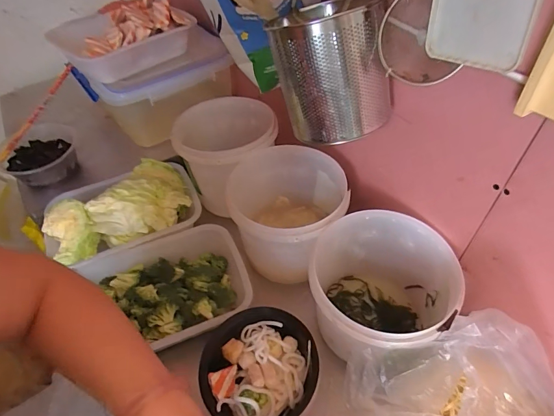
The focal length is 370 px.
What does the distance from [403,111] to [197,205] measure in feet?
1.47

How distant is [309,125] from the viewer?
19.29 inches

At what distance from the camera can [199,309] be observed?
625 millimetres

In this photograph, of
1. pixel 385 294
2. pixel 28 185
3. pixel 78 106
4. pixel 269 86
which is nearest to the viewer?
pixel 269 86

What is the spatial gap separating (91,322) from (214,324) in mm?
262

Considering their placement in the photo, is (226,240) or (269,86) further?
(226,240)

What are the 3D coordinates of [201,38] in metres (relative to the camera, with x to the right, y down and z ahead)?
(-0.186, -0.421, 0.917)

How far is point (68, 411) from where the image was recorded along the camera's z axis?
138.9 centimetres

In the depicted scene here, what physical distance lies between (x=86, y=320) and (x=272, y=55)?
0.42 meters

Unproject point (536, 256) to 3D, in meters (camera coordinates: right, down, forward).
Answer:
(0.322, 0.060, 0.442)

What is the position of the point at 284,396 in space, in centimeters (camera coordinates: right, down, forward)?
(1.1, 26.4, 51.3)

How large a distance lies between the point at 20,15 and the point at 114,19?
0.48m

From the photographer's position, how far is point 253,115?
84.8 cm

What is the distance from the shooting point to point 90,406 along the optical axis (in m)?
1.41

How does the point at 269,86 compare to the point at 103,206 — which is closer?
the point at 269,86

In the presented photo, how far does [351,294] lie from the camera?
2.277 ft

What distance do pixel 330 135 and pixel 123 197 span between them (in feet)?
1.42

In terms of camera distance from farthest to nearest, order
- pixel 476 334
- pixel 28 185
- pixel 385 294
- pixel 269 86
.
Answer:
1. pixel 28 185
2. pixel 385 294
3. pixel 269 86
4. pixel 476 334

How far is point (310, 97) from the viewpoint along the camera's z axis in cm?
45.3

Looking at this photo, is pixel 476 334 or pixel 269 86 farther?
pixel 269 86

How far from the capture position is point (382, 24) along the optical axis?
420 mm

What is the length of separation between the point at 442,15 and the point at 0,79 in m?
1.37

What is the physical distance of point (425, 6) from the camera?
1.340 feet
